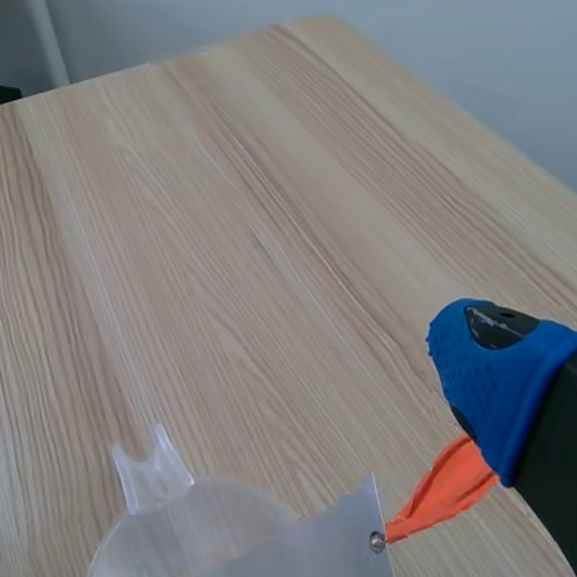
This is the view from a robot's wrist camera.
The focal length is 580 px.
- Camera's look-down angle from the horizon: 50°
